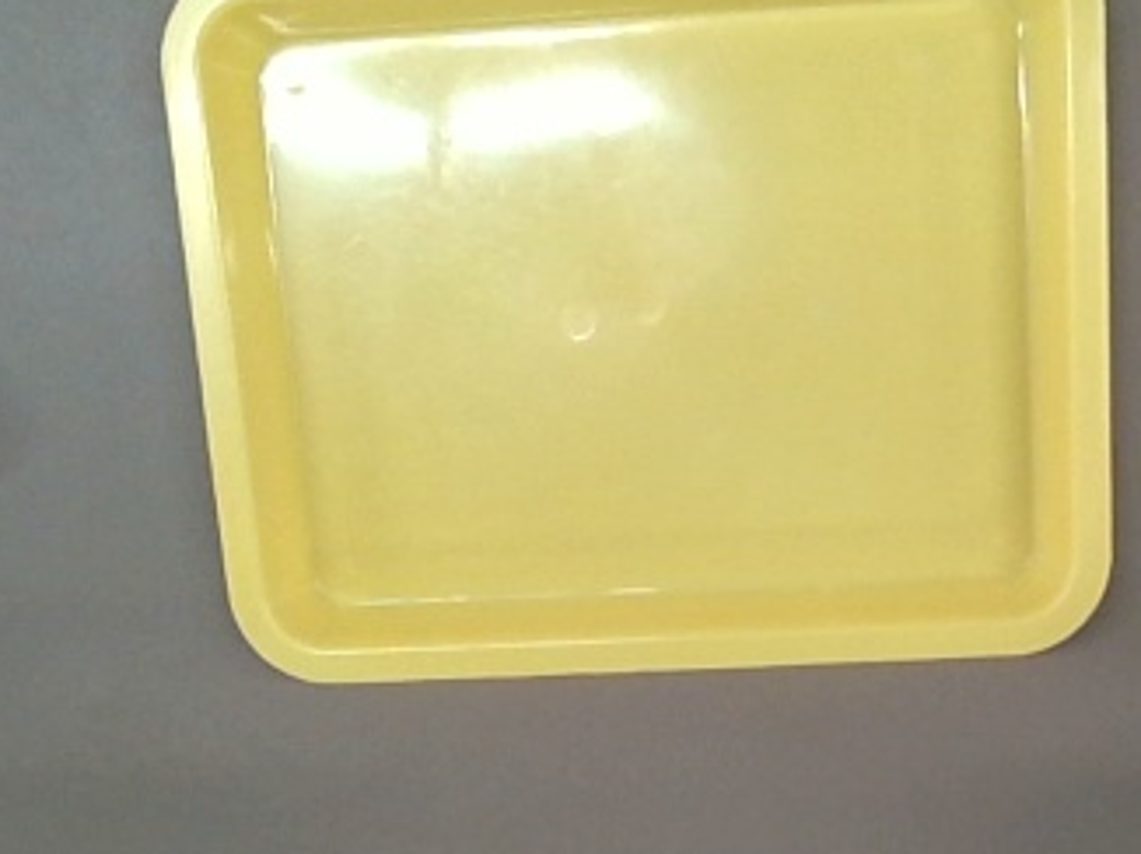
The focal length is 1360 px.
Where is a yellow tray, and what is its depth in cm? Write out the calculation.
Location: (649, 271)
Edge pixels: (197, 324), (1105, 273)
Span in pixels = sqrt((1105 - 197)^2 + (324 - 273)^2) = 909 px
Physical span ≈ 33.3 cm
Distance = focal length * physical span / span in pixels = 1360 * 33.3 / 909 = 49.8 cm
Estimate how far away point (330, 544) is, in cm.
54.1
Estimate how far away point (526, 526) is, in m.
0.536
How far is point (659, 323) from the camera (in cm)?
51.9
